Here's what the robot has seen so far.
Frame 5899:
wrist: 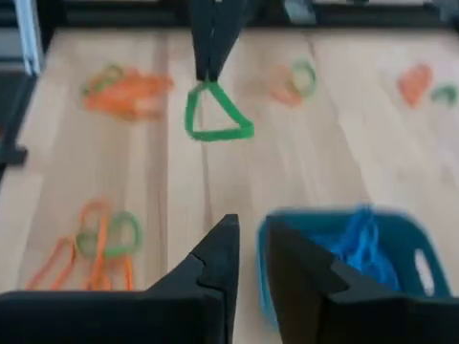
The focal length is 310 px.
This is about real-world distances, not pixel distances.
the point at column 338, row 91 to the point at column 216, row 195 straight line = 26 cm.
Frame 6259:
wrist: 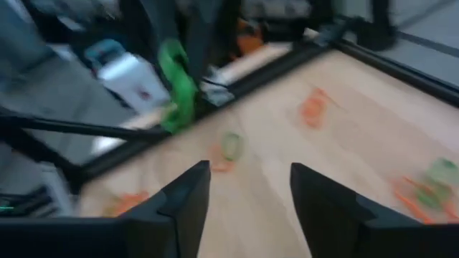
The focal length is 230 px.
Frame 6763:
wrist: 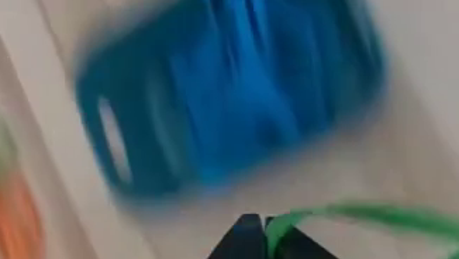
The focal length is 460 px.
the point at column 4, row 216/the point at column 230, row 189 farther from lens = The point at column 4, row 216.
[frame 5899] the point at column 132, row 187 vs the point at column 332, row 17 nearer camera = The point at column 132, row 187.
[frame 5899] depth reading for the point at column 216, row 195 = 35 cm.
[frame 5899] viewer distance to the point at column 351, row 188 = 37 cm.
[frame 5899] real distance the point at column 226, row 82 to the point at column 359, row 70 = 22 cm.
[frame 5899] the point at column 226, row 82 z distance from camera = 46 cm.
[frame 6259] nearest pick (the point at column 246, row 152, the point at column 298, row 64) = The point at column 246, row 152.
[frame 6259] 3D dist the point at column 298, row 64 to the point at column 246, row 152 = 28 cm.
